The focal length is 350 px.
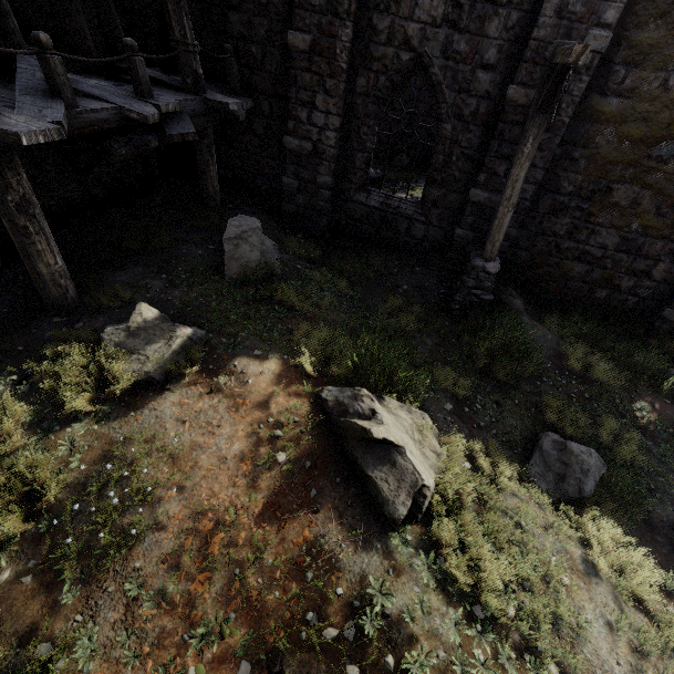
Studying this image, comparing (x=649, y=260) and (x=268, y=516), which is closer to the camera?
(x=268, y=516)

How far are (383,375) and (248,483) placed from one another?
2.22m

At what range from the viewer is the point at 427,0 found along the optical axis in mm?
6790

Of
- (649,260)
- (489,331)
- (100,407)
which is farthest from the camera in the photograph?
(649,260)

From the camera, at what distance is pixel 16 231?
470cm

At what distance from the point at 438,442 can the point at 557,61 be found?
225 inches

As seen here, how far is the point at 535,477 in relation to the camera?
5087 mm

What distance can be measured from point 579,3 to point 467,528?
340 inches

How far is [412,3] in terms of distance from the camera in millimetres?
6878

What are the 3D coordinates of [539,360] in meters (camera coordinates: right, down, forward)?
(3.90, 0.45, 6.77)

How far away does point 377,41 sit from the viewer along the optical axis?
7355mm

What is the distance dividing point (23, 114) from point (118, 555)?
16.5ft

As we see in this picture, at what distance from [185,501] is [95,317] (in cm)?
341

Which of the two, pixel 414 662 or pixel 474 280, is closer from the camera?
pixel 414 662

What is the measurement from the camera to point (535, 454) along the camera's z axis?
5435mm

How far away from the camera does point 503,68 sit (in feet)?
23.1

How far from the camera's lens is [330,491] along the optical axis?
3929 mm

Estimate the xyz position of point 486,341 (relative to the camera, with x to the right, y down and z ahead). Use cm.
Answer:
(299, 9, 704)

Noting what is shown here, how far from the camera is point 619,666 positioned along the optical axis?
3.29 meters

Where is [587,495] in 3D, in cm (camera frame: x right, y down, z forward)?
(331, 209, 467)

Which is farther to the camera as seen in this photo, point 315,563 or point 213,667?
point 315,563

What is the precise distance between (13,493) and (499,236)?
8.24m

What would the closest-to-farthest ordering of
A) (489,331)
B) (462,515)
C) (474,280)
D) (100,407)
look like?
(462,515)
(100,407)
(489,331)
(474,280)
